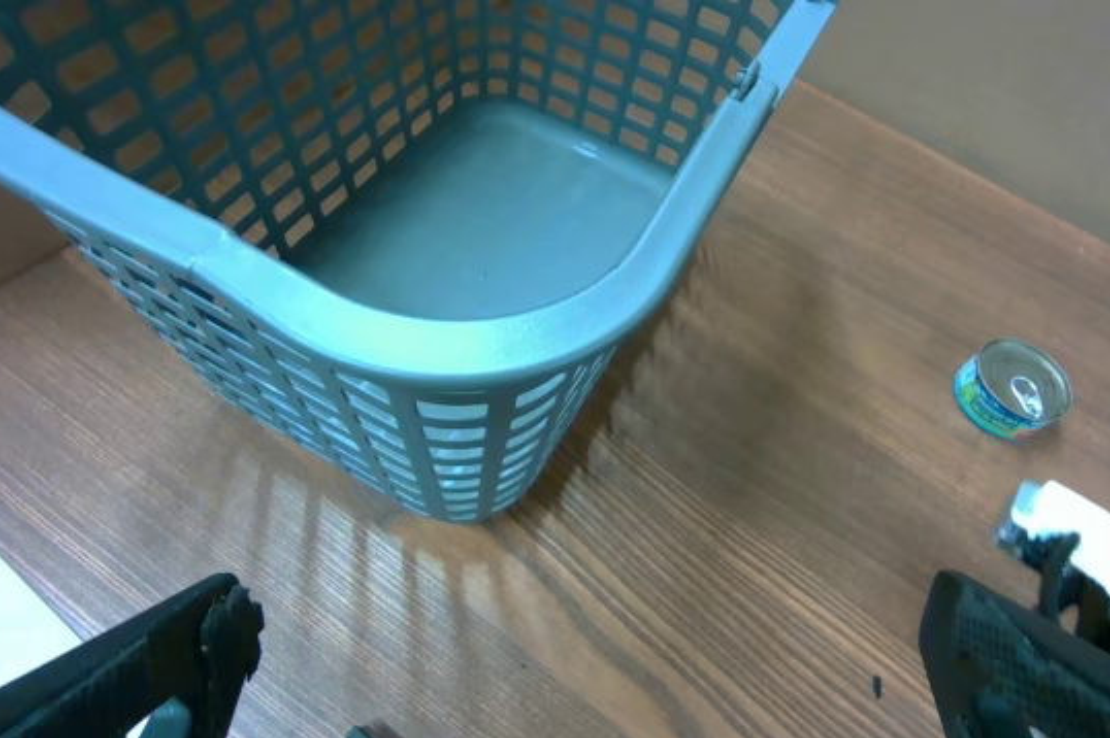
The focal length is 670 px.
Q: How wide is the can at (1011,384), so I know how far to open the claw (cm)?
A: 7.1
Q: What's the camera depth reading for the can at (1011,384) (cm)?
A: 50.7
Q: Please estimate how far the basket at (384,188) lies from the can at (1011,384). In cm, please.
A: 50.6
